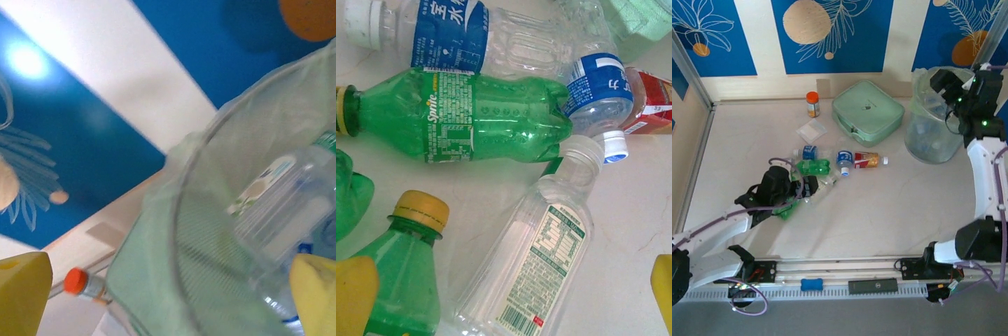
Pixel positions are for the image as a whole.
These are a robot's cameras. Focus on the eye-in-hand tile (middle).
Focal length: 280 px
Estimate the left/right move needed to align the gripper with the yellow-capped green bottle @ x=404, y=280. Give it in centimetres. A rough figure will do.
5 centimetres left
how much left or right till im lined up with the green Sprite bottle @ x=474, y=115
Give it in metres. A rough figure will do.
0.02 metres left
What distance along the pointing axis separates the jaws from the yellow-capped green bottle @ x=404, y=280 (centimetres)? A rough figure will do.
about 3 centimetres
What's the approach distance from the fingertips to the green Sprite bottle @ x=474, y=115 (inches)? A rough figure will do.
about 4 inches
